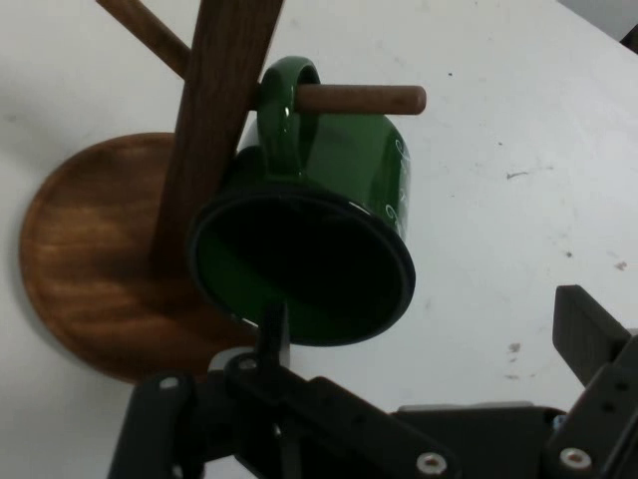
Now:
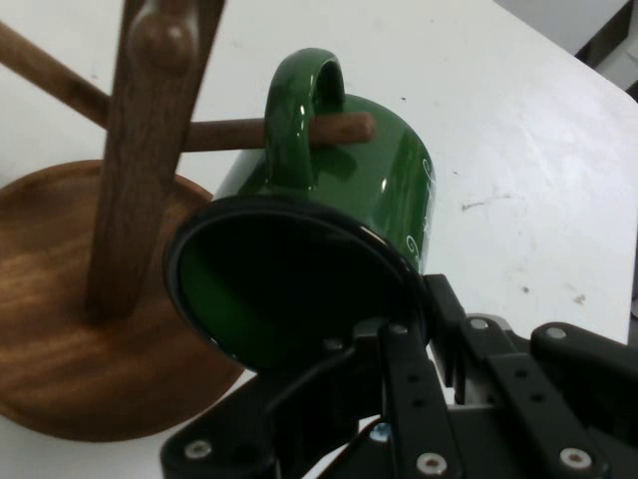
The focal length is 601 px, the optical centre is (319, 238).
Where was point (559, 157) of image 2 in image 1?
[601, 133]
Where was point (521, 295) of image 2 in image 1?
[565, 260]
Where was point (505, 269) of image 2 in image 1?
[549, 235]
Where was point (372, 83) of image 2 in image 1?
[419, 60]
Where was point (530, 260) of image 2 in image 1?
[573, 228]
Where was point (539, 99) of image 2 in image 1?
[582, 78]
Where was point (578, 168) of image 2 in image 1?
[620, 144]
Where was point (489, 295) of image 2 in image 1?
[533, 258]
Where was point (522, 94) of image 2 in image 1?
[565, 73]
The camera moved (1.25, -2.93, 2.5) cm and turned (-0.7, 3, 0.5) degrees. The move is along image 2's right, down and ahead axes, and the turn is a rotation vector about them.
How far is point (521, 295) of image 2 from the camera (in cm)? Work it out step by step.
Same point in image 1: (565, 260)
Lens distortion: small
Without the rotation = (565, 260) rotated by (0.7, -3, -0.5) degrees = (529, 250)
Parallax in y = 250 - 295 = -45 px
Pixels from centre = 250 - 238 = 12 px
Depth = (focal length · move down - pixels from centre · move ahead) / parallax = (601 · (-2.93) - 12 · 2.5) / (-45) = (-1760.93 - 30) / (-45) = -1790.93 / (-45) = 39.8 cm
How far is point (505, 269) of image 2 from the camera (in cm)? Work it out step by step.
Same point in image 1: (549, 235)
Lens distortion: small
Without the rotation = (549, 235) rotated by (0.7, -3, -0.5) degrees = (514, 226)
Parallax in y = 226 - 269 = -43 px
Pixels from centre = 226 - 238 = -12 px
Depth = (focal length · move down - pixels from centre · move ahead) / parallax = (601 · (-2.93) - (-12) · 2.5) / (-43) = (-1760.93 - (-30)) / (-43) = -1730.93 / (-43) = 40.3 cm
